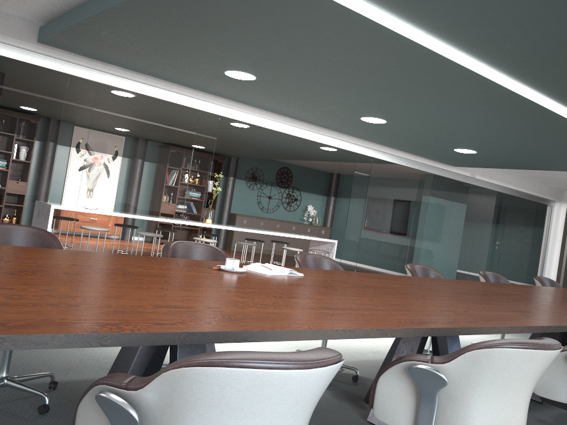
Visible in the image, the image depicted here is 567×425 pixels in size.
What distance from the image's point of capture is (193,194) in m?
5.55

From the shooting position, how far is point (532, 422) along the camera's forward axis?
3422 mm

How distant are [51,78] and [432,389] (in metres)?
4.06

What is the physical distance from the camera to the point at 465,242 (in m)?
8.58

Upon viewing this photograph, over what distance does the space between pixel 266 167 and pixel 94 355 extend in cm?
1021

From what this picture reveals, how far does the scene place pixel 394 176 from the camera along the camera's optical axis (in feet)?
24.3

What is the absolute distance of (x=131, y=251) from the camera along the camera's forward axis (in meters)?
5.19

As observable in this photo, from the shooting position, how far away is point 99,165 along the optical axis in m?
4.92

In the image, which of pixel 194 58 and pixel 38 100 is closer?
pixel 194 58

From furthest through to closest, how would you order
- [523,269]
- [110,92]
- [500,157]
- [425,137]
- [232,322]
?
[523,269], [500,157], [425,137], [110,92], [232,322]

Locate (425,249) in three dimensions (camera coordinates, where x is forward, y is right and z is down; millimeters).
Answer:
(7978, 2003, 520)

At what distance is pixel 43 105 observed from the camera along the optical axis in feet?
15.0

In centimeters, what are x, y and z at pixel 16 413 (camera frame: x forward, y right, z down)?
(242, -113, 85)

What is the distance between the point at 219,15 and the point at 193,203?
8.93 feet

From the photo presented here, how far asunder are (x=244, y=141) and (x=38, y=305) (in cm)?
765

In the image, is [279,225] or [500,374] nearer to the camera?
[500,374]

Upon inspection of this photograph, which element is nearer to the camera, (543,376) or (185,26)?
(543,376)

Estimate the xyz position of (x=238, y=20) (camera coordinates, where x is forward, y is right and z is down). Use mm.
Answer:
(3124, -252, -1068)

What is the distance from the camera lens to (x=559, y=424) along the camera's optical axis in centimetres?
348

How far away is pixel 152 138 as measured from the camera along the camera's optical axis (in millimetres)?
5204

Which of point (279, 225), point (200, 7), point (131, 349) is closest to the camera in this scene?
point (131, 349)

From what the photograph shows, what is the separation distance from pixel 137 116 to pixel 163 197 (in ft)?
2.59

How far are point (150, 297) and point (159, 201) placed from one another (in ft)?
12.2
